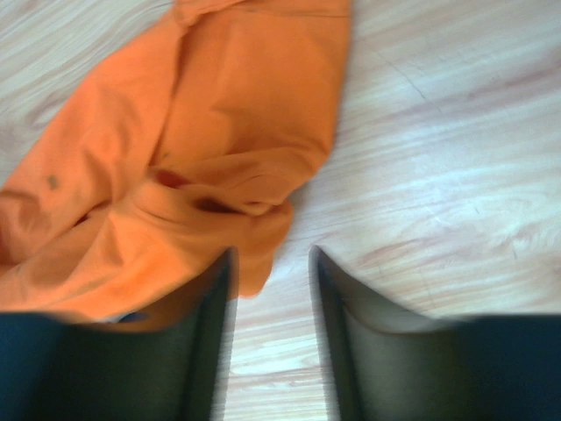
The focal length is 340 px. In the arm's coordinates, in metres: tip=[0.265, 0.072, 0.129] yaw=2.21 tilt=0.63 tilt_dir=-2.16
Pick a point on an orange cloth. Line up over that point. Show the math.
Orange cloth: at (202, 132)
Going straight down, the gripper lands at: (312, 195)
Gap right in the picture: about -0.080 m
Gap up in the picture: about 0.047 m
Picture right, in the arm's axes = (cos(yaw), sin(yaw)) = (cos(2.21), sin(2.21)) = (-0.597, 0.803)
Picture up, in the arm's axes = (-sin(yaw), cos(yaw)) = (-0.803, -0.597)
Move = gap right * picture right + gap up * picture up = -0.080 * (-0.597, 0.803) + 0.047 * (-0.803, -0.597) = (0.010, -0.092) m
New position = tip + move = (0.265, 0.072) + (0.010, -0.092) = (0.275, -0.020) m
Distance to move = sqrt(0.010^2 + (-0.092)^2) = 0.093 m
Lined up already (within 0.02 m)? 0.093 >= 0.02, so no
